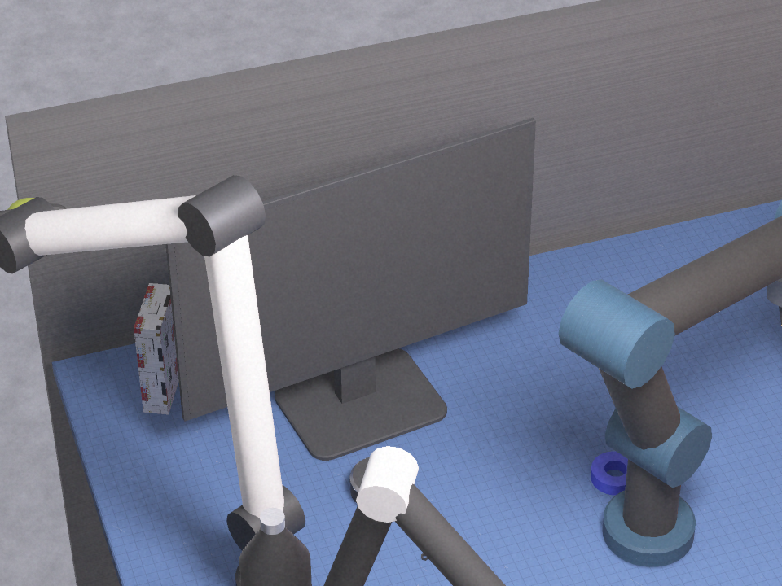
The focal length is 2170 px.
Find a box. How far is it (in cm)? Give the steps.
Position in the image: (156, 350)
Edge pixels: (149, 283), (162, 414)
Size in pixels = √((162 − 149)² + (414 − 283)²) = 132 px
Real size ≈ 19.6 cm
Distance from the camera = focal length × real size / size in pixels = 2170 × 19.6 / 132 = 322.2 cm
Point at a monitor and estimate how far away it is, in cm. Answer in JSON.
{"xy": [368, 287], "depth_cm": 305.1}
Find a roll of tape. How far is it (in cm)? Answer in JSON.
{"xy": [606, 479], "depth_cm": 305.5}
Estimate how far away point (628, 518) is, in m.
2.955
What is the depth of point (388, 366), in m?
3.247
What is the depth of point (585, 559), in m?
2.968
